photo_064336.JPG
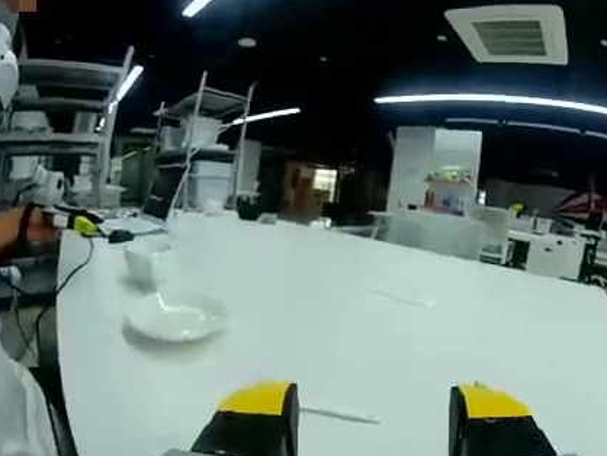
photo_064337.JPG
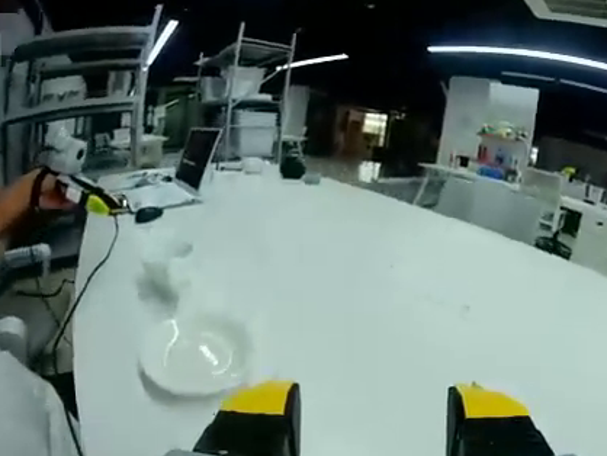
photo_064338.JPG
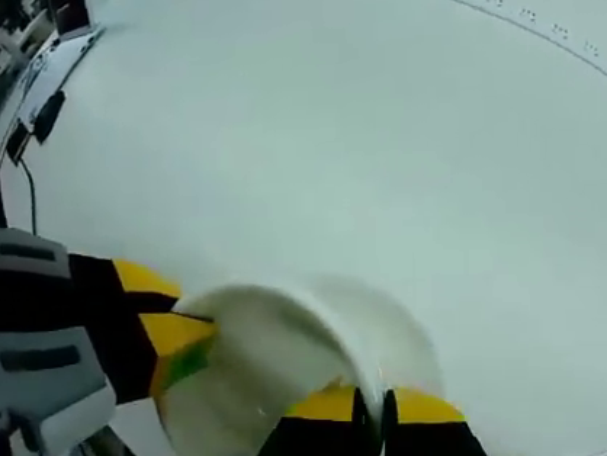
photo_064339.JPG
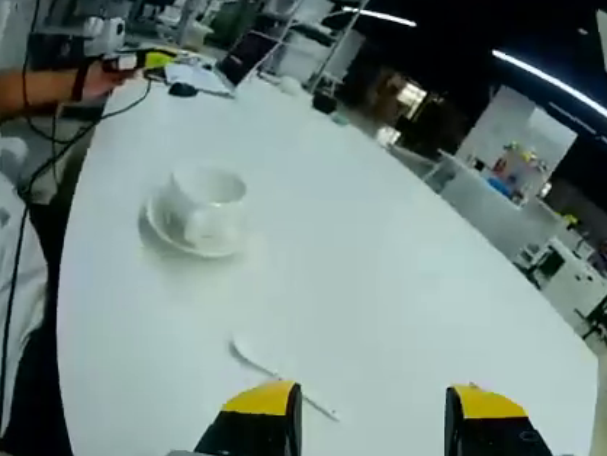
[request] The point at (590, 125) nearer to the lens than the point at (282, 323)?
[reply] Nope
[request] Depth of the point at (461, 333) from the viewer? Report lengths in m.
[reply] 0.45
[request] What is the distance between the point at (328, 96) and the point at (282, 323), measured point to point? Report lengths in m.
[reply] 1.50
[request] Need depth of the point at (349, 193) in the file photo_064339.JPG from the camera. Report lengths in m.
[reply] 0.74
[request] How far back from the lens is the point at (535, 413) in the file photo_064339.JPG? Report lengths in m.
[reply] 0.33
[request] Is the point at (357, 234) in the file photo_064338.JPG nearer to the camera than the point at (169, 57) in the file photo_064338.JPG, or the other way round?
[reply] point at (357, 234) in the file photo_064338.JPG
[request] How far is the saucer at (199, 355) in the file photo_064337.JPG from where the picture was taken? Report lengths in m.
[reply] 0.37
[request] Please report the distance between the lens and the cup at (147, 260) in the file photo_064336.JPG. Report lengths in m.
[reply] 0.51
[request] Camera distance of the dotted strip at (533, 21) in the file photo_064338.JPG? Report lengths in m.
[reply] 0.22
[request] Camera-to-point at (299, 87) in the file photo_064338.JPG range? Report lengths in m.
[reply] 0.25
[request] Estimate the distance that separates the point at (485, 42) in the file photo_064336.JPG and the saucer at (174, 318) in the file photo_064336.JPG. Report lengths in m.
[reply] 3.01
